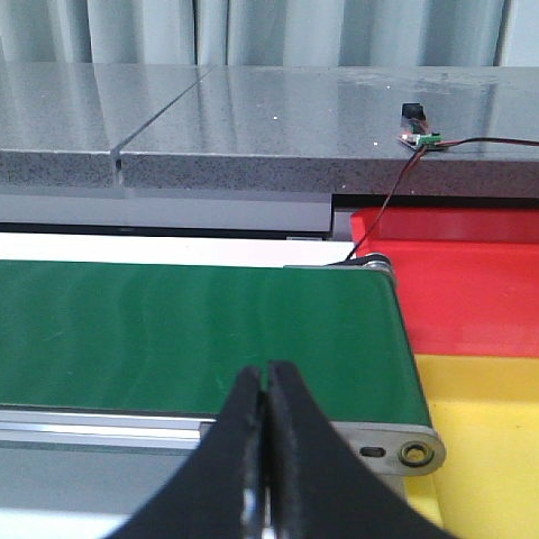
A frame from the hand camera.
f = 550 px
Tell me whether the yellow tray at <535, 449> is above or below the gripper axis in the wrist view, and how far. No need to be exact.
Down by 153 millimeters.
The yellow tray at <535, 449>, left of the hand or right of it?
Right.
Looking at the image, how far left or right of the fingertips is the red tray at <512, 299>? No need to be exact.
Right by 214 millimeters.
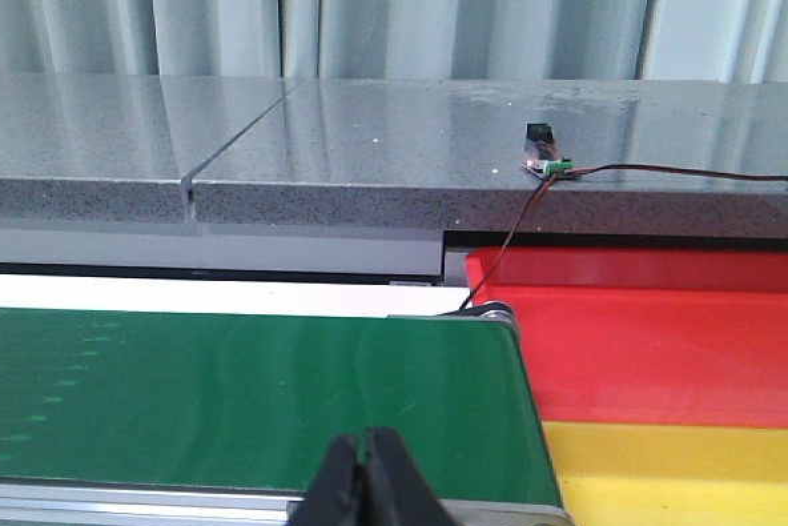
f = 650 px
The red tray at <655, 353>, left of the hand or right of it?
Right.
